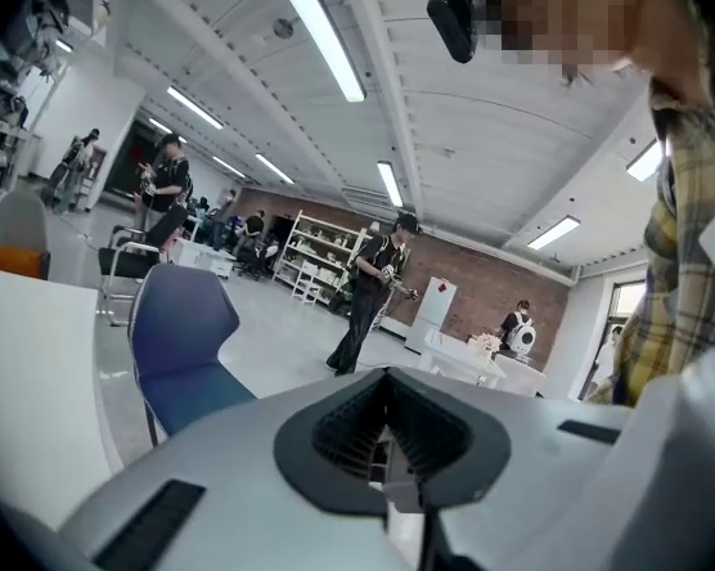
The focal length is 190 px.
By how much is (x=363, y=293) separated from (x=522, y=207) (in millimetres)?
2784

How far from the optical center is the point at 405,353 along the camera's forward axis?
3465 mm

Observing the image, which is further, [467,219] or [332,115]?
[467,219]

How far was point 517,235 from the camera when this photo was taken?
2734 millimetres

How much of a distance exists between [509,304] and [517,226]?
1684 millimetres

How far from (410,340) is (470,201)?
283.5 cm

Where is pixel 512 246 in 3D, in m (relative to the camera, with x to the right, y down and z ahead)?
(3.324, -0.818, 3.359)

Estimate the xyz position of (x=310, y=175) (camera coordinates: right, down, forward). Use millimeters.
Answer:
(-1247, -2780, 4484)

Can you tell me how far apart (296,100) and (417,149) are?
1.864m

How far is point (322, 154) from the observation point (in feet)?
10.957

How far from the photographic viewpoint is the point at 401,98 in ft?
4.726

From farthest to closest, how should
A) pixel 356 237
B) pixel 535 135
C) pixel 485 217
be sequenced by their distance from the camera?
1. pixel 356 237
2. pixel 485 217
3. pixel 535 135

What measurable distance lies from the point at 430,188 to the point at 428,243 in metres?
1.437

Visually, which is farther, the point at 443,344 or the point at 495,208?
the point at 495,208

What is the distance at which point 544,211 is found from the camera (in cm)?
177.8

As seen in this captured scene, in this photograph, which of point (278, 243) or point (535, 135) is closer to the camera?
point (535, 135)

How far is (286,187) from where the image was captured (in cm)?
492.9

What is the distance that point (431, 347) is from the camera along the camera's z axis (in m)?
1.230

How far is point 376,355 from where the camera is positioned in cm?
292.2

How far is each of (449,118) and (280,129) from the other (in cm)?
294.4

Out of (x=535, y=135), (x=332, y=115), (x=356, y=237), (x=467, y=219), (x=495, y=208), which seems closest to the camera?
(x=535, y=135)

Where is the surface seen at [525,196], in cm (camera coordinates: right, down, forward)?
(230.1, -122.6, 193.9)

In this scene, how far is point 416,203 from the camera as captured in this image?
346.8cm
